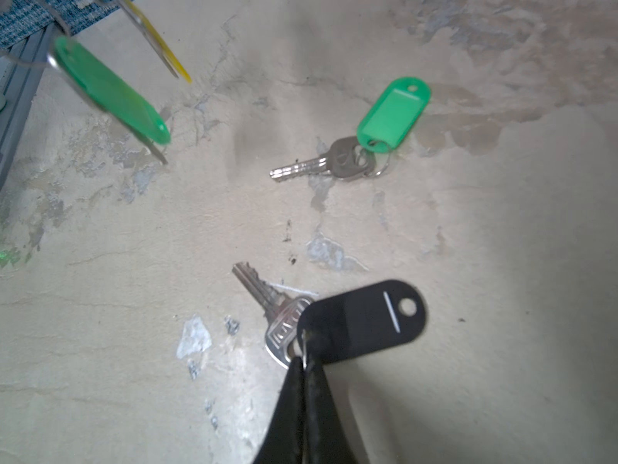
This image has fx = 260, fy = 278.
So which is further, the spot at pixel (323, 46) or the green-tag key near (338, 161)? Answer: The spot at pixel (323, 46)
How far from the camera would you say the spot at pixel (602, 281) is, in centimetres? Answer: 8.8 centimeters
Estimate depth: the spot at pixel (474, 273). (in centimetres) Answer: 9.8 centimeters
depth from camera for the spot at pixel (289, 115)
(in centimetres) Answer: 15.3 centimeters
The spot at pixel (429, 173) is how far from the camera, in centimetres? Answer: 11.7 centimeters
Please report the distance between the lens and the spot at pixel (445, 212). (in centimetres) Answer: 10.9 centimeters
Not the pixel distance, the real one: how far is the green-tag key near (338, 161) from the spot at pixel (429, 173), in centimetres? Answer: 4.2 centimeters
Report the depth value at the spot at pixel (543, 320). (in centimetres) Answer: 8.8 centimeters
